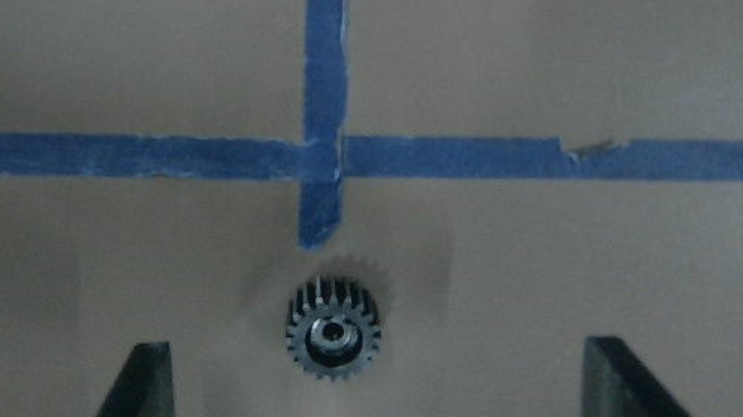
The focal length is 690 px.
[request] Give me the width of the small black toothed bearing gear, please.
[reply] 2.2 cm, roughly.
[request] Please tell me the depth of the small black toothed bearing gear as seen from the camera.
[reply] Looks like 16.3 cm.
